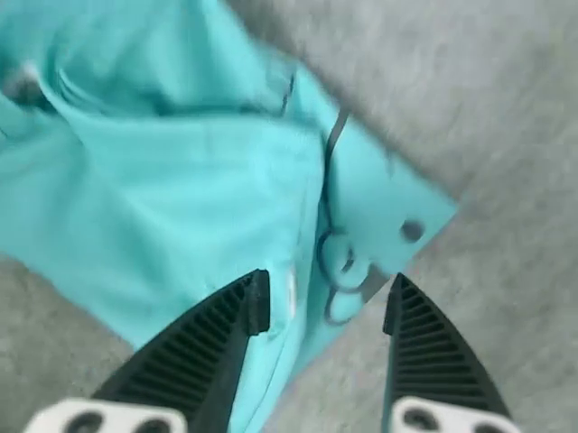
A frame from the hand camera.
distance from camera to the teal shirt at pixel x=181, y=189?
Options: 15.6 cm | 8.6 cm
15.6 cm
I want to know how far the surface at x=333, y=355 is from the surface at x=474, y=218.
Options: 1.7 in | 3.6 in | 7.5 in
3.6 in
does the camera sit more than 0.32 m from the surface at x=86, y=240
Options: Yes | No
No
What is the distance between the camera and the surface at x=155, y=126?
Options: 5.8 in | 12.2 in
5.8 in
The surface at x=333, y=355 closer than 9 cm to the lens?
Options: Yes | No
No
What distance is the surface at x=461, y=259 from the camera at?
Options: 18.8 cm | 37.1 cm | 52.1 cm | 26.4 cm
18.8 cm
